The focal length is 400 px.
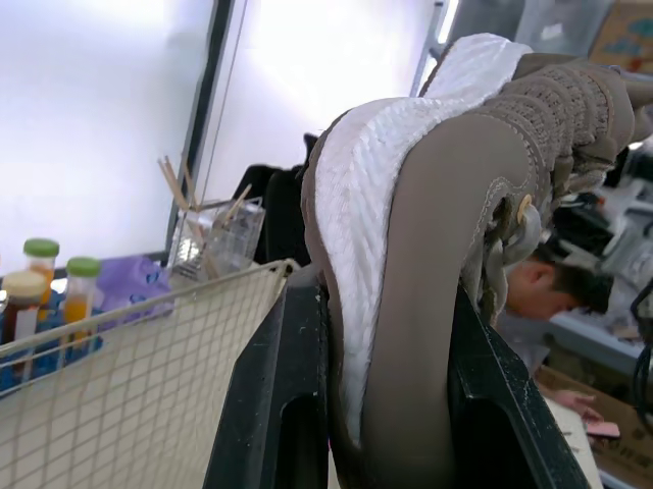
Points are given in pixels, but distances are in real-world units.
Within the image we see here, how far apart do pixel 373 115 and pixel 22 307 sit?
1.463ft

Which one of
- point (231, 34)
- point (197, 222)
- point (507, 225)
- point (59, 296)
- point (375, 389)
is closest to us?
point (375, 389)

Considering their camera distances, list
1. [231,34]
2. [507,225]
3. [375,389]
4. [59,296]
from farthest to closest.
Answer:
[231,34] > [59,296] > [507,225] > [375,389]

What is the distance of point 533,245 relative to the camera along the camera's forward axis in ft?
0.328

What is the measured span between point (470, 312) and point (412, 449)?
2.4 cm

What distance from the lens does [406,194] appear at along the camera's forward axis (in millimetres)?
67

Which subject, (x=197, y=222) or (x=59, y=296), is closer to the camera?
(x=59, y=296)

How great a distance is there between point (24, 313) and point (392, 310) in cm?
45.1

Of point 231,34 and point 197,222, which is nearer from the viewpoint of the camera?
point 197,222

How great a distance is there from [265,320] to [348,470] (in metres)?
0.027

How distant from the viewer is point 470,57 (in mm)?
124

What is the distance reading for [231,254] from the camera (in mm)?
761

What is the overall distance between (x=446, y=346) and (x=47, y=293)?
467 millimetres

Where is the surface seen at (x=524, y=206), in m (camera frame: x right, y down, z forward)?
(0.047, -0.009, 0.092)

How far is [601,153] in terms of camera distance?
0.413 feet

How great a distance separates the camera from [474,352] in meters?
0.060

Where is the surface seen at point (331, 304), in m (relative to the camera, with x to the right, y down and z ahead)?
(0.001, 0.010, 0.067)

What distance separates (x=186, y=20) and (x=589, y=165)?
0.964 meters

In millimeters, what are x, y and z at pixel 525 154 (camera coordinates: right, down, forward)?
(46, -21, 89)

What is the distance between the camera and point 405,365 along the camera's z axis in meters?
0.060

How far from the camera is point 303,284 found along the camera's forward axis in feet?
0.237

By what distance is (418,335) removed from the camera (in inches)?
2.36

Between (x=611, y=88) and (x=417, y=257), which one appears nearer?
(x=417, y=257)
